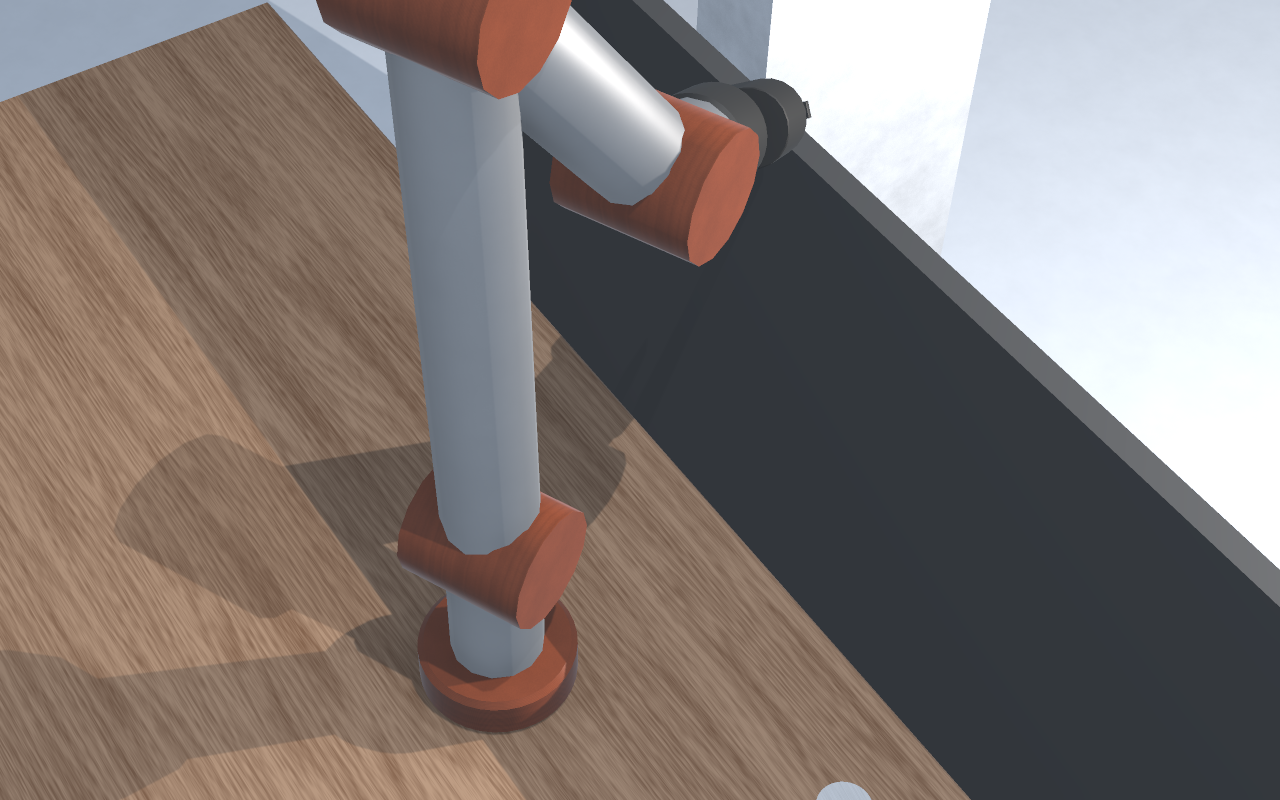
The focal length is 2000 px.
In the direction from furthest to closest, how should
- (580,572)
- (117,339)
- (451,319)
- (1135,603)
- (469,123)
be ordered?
(117,339)
(580,572)
(1135,603)
(451,319)
(469,123)

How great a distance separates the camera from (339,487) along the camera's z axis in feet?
4.79

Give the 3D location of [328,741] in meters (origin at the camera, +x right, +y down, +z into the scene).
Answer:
(-0.206, 0.226, 1.320)

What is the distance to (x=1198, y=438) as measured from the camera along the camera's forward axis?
2.62m

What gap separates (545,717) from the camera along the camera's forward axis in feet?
4.37

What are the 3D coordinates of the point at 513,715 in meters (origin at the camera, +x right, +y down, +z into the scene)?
(-0.083, 0.207, 1.311)

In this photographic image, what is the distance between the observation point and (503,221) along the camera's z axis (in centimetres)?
100.2

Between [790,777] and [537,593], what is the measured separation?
0.726 feet

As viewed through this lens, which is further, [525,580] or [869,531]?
[869,531]

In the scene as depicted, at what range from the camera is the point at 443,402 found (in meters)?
1.11

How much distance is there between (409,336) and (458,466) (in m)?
0.43

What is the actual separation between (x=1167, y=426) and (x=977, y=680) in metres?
1.21

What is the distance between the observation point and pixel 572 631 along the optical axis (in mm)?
1341

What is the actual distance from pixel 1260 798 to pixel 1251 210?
179.4cm

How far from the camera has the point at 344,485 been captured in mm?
1462

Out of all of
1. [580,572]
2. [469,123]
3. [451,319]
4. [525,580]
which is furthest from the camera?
[580,572]

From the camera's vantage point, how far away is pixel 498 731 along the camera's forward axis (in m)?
1.32

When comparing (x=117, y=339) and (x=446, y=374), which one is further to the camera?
(x=117, y=339)

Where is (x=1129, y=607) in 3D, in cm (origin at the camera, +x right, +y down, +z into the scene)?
(31.9, 13.5, 130.2)

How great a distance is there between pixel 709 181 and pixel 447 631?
415mm

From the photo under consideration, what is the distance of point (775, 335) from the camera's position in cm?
156.0

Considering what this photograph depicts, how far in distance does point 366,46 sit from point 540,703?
197.1 cm
